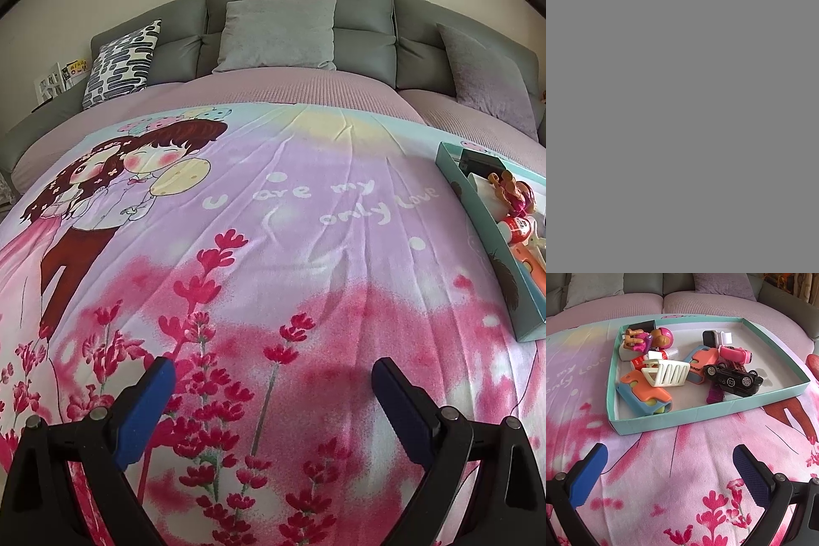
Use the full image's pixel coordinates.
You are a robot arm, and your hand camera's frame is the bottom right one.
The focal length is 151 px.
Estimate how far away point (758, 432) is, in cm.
14.8
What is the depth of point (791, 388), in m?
0.153
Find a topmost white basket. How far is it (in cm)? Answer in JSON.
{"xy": [667, 375], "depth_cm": 16.7}
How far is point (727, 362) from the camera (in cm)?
20.4
